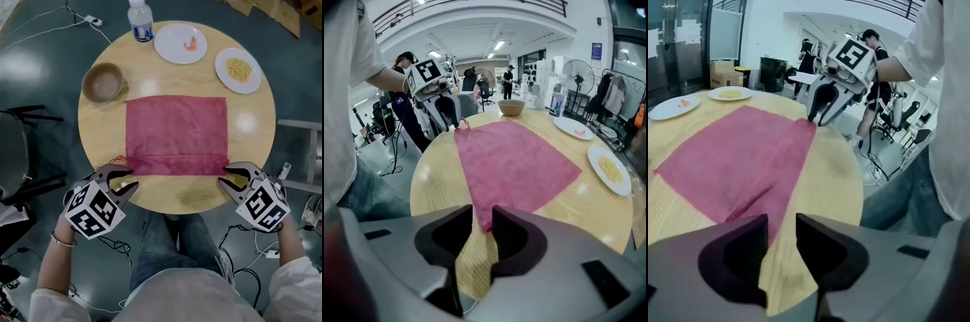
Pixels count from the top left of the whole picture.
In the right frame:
Q1. Along the viewing direction, how far away is the towel near (752, 162)? Use a full sentence.
A1. In camera coordinates, the towel near (752, 162) has a depth of 7 in.

Q2. The spot at (721, 78) — depth? Use a full sentence.
A2. The range from the camera to the spot at (721, 78) is 65 in.

Q3. the depth at the spot at (705, 111)? Use a full sentence.
A3. The spot at (705, 111) appears at a camera distance of 9 in.

Q4. I'm wondering how far the towel near (752, 162) is from the spot at (689, 84). Use a full sentence.
A4. Measured in 3D, the distance from the spot at (689, 84) to the towel near (752, 162) is 132 in.

